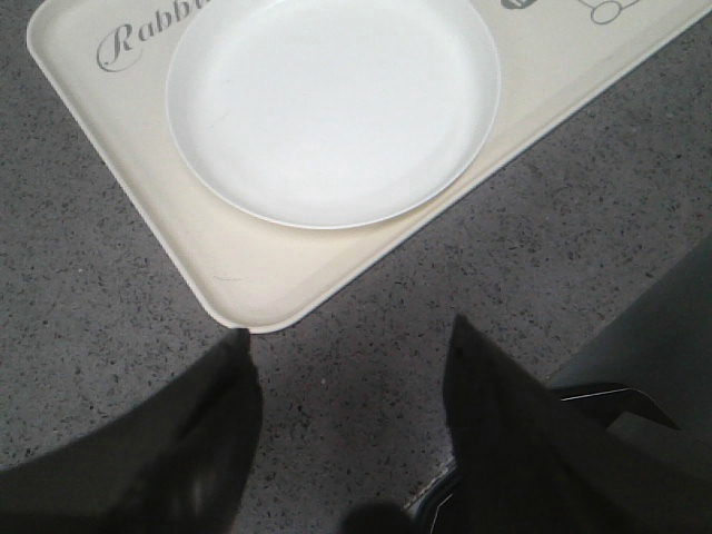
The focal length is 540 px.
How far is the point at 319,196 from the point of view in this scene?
0.295m

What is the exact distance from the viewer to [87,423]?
261 millimetres

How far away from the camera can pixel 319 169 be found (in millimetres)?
301

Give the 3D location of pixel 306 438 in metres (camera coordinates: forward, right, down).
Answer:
(0.253, -0.023, 0.091)

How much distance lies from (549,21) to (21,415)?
0.358m

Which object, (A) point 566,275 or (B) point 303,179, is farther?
(B) point 303,179

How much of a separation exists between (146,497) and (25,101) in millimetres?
340

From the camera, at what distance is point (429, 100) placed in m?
0.314

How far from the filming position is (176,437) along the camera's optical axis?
0.250ft

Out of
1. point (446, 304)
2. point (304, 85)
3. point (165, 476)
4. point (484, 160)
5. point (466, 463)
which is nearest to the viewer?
point (165, 476)

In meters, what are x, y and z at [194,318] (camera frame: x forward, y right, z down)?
(0.277, -0.083, 0.039)

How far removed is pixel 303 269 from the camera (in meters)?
0.282

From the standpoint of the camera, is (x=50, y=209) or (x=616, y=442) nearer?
(x=616, y=442)

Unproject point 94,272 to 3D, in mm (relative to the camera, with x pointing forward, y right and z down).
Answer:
(290, -139, 16)

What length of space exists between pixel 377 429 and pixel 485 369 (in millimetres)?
166

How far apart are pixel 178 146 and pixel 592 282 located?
0.736ft

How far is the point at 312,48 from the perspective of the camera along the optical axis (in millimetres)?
333

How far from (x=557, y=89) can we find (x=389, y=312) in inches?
6.39

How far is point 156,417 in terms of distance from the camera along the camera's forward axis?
8.1 cm

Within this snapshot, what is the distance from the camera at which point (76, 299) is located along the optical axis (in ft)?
0.933

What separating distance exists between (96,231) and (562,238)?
0.814ft

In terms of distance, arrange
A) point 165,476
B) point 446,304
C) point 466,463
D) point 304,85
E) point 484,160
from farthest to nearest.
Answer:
1. point 304,85
2. point 484,160
3. point 446,304
4. point 466,463
5. point 165,476
